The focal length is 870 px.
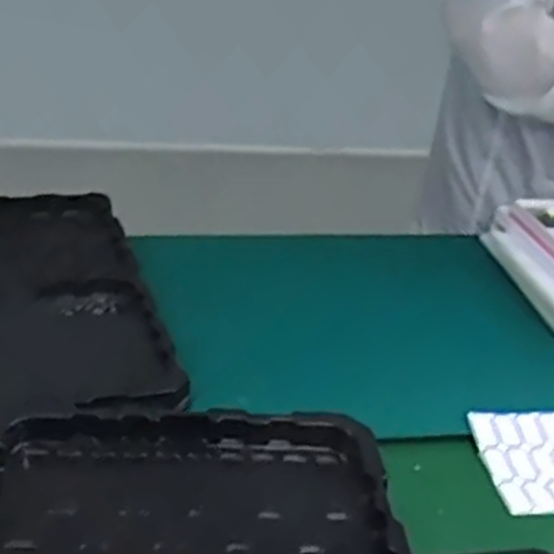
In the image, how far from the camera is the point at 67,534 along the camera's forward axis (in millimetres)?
589

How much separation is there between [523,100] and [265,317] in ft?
1.39

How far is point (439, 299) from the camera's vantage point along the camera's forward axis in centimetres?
115.4

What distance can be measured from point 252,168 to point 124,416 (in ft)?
5.62

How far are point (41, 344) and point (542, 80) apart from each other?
66.1 cm

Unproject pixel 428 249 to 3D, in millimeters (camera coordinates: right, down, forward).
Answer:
(202, -36, 1172)

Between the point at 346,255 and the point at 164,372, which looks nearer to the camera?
the point at 164,372

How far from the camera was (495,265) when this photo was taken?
114.6 centimetres

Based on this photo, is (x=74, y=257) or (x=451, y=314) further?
(x=451, y=314)

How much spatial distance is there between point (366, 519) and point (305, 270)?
58.8cm

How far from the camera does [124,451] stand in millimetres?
674

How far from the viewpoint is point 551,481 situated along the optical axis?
2.689 ft

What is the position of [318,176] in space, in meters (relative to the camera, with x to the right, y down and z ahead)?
(0.109, -0.264, 2.293)

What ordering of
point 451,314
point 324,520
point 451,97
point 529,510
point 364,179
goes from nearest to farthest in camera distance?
point 324,520 → point 529,510 → point 451,314 → point 451,97 → point 364,179

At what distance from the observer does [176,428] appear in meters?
0.68

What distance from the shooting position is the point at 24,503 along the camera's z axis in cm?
61.3

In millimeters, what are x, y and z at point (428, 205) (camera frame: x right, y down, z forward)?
(242, -114, 1405)

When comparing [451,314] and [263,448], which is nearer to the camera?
[263,448]

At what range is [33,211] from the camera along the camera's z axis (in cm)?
117.1

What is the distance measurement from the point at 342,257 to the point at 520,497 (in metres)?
0.47

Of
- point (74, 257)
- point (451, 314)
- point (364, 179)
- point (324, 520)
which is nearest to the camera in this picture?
point (324, 520)

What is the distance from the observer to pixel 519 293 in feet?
3.66

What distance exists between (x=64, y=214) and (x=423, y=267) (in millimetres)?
487
